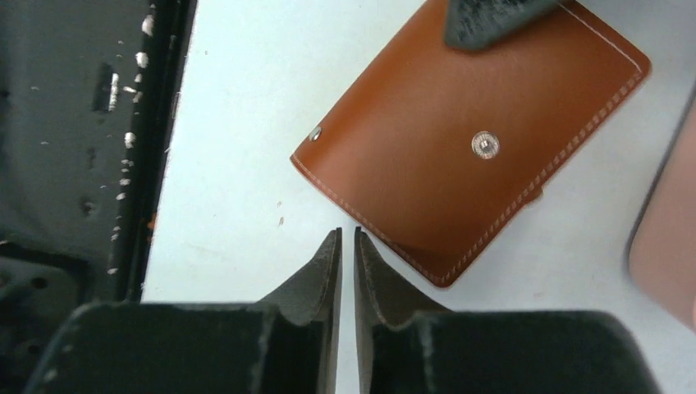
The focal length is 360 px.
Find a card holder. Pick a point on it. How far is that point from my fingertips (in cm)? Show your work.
Where the fingertips would meet: pixel (347, 237), depth ~ 14.9 cm
Card holder: pixel (472, 139), depth ~ 12.4 cm
Ahead = object depth - fingertip depth = 12.4 - 14.9 = -2.5 cm
Right of the fingertips ~ 4.4 cm
Down from the fingertips ~ -3.7 cm
Distance = sqrt(ahead**2 + right**2 + down**2) = sqrt((-2.5)**2 + 4.4**2 + (-3.7)**2) = 6.3 cm
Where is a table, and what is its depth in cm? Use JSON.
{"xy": [230, 123], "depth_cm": 15.1}
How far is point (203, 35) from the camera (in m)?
0.138
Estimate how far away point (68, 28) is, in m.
0.130
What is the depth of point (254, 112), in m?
0.151
